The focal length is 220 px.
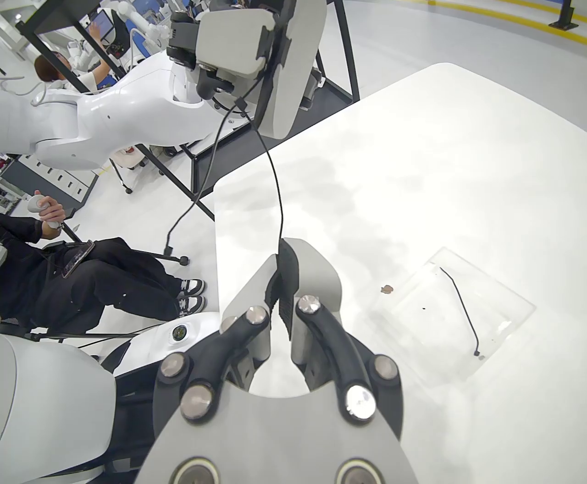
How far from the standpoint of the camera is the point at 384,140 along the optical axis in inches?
15.78

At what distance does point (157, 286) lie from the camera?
3.042ft

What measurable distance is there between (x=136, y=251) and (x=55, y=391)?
0.706 m

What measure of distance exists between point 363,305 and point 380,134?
0.321 meters

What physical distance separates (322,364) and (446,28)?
7.684 feet

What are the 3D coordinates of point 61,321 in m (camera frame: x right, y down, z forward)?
(-0.797, 0.312, 0.760)

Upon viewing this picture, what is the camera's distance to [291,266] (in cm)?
9.9

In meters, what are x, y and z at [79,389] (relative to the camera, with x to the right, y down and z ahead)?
(-0.321, 0.245, 0.328)

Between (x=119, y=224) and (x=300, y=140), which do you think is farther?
(x=119, y=224)

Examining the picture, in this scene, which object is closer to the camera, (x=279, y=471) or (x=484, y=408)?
(x=279, y=471)

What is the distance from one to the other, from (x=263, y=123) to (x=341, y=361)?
0.113 m

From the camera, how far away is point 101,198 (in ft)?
7.268

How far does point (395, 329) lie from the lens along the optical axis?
0.243 metres

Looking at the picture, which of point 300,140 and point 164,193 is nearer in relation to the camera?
point 300,140

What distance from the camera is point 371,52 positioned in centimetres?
164.2

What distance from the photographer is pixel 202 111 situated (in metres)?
0.259

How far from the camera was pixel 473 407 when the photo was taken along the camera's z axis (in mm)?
184
